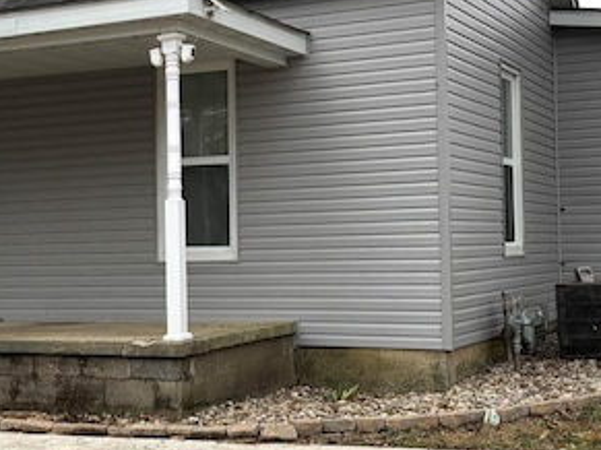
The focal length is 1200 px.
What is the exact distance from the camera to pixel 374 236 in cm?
1006

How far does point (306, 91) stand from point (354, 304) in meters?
1.84

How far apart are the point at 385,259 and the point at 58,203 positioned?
323 cm

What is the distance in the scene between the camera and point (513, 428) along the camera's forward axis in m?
8.48

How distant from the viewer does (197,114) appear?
1072 cm

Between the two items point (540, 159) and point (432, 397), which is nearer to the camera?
point (432, 397)

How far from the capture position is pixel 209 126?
10.7 metres

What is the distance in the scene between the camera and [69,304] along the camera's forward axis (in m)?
11.2

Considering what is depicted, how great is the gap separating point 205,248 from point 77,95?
75.8 inches

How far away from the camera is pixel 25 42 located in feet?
30.3

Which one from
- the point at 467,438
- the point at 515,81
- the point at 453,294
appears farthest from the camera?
the point at 515,81

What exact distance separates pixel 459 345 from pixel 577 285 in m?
2.17

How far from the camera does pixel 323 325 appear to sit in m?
10.2

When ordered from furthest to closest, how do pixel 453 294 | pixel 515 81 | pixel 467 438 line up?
1. pixel 515 81
2. pixel 453 294
3. pixel 467 438

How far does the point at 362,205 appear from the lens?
33.1 feet

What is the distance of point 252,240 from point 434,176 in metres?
1.68

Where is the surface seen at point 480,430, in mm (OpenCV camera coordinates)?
(1216, 1404, 8418)

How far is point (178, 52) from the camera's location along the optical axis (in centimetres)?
881

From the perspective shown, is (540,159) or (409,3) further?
(540,159)

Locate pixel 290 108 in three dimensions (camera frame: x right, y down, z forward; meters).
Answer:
(-0.09, -1.00, 10.33)

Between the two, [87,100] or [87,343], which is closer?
[87,343]

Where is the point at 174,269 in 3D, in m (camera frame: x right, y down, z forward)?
(-0.94, 0.33, 8.91)

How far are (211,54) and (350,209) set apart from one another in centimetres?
176
